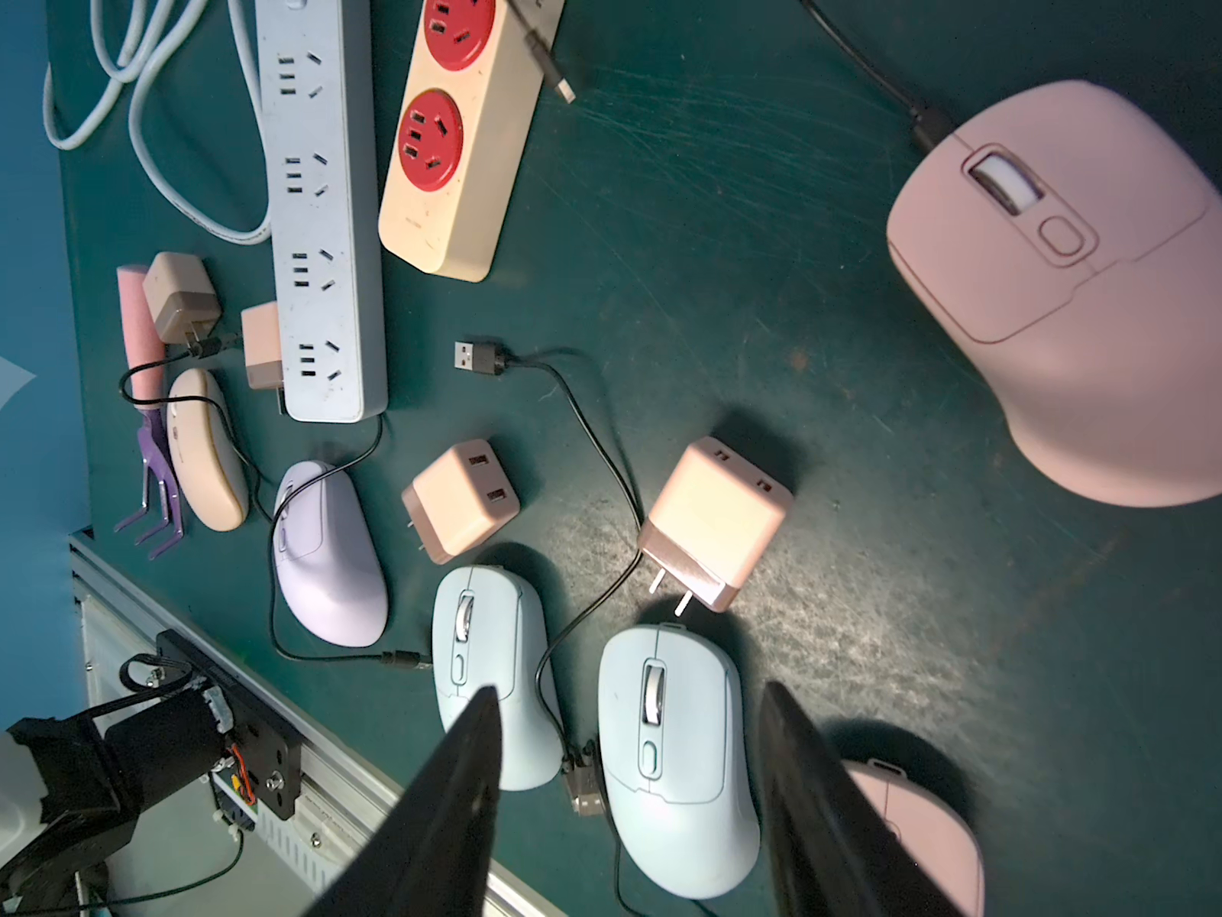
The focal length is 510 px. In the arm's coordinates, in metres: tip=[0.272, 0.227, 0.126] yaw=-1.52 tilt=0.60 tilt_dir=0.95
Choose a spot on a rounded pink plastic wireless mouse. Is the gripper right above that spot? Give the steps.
Rounded pink plastic wireless mouse: pixel (1100, 293)
Where the gripper would land: (777, 546)
Gap right in the picture ~ 0.079 m
Gap up in the picture ~ 0.079 m
Picture right, in the arm's axes = (cos(yaw), sin(yaw)) = (cos(-1.52), sin(-1.52)) = (0.051, -0.999)
Picture up, in the arm's axes = (-sin(yaw), cos(yaw)) = (0.999, 0.051)
Move = gap right * picture right + gap up * picture up = 0.079 * (0.051, -0.999) + 0.079 * (0.999, 0.051) = (0.083, -0.075) m
Goal = tip + move = (0.272, 0.227) + (0.083, -0.075) = (0.355, 0.152) m
Length of the move = sqrt(0.083**2 + (-0.075)**2) = 0.112 m
Lined up (within 0.02 m)? 0.112 >= 0.02, so no
